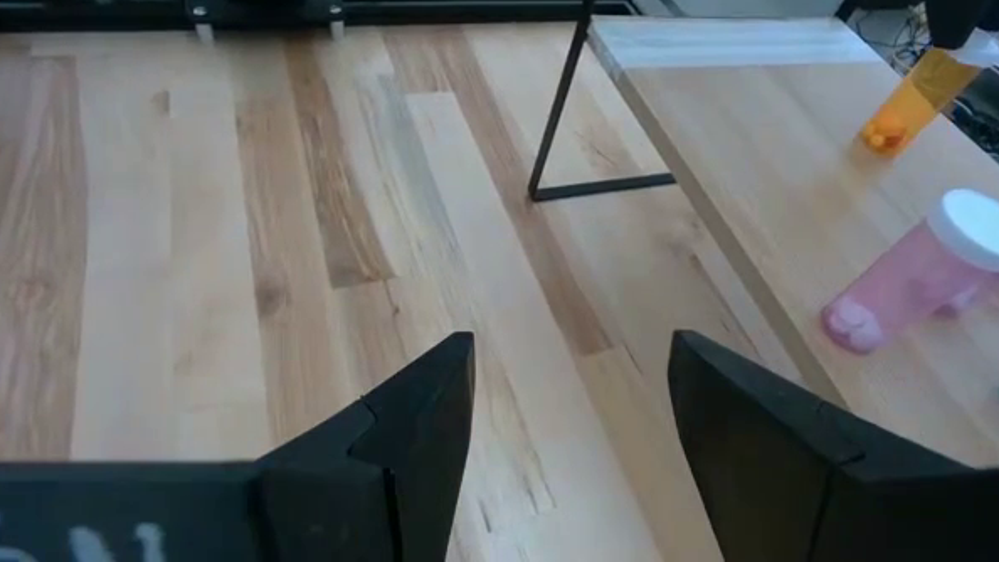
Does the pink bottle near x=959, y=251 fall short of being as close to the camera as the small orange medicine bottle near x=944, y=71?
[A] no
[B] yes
A
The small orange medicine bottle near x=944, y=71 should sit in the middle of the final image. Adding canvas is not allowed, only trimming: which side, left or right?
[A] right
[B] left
B
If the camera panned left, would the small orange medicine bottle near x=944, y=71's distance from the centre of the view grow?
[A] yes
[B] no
A
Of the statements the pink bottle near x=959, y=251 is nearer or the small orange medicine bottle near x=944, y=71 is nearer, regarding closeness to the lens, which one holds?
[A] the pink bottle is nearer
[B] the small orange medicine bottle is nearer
A
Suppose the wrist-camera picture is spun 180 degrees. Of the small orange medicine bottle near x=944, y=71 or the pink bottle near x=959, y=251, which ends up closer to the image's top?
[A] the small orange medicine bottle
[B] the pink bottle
B
